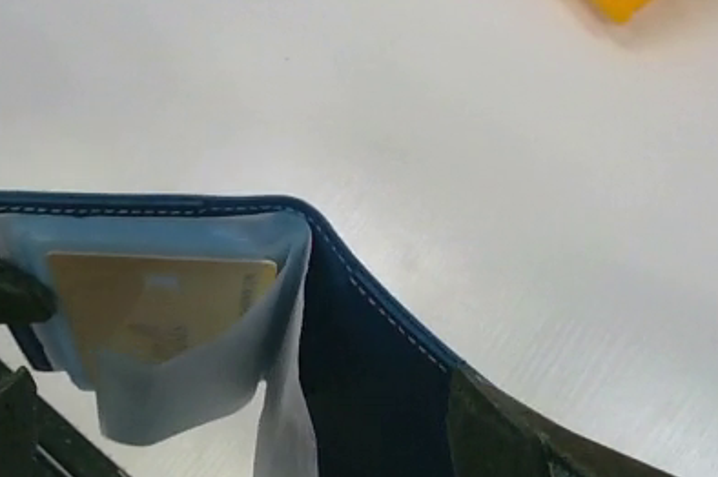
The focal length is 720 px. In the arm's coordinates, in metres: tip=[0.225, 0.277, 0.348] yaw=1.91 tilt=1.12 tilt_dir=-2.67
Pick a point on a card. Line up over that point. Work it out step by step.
Card: pixel (148, 308)
Spot straight below the gripper: (286, 407)
Offset right in the picture ≈ -0.031 m
Offset up in the picture ≈ 0.025 m
Picture right, in the arm's axes = (cos(yaw), sin(yaw)) = (cos(1.91), sin(1.91)) = (-0.333, 0.943)
Picture up, in the arm's axes = (-sin(yaw), cos(yaw)) = (-0.943, -0.333)
Move = offset right × picture right + offset up × picture up = -0.031 × (-0.333, 0.943) + 0.025 × (-0.943, -0.333) = (-0.013, -0.038) m
Target = tip + move = (0.225, 0.277) + (-0.013, -0.038) = (0.212, 0.239) m
Distance to move = √((-0.013)² + (-0.038)²) = 0.040 m
Lined up already (within 0.02 m)? 0.040 ≥ 0.02, so no
